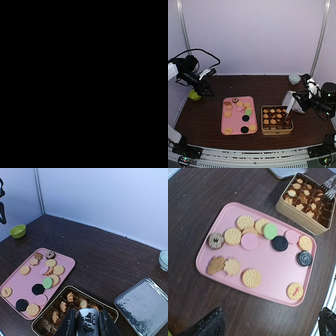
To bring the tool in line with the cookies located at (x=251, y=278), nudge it left.
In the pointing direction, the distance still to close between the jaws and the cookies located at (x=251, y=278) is 18.3 centimeters.
